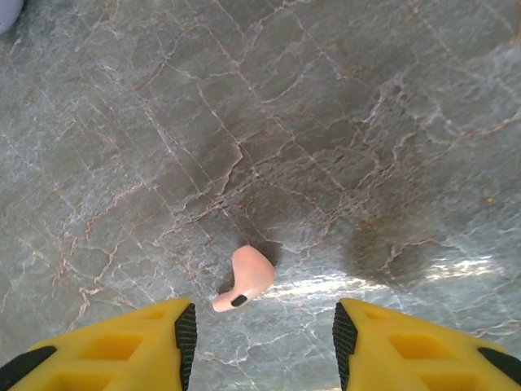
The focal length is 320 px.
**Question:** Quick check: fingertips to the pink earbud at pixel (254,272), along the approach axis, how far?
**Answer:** 1.7 centimeters.

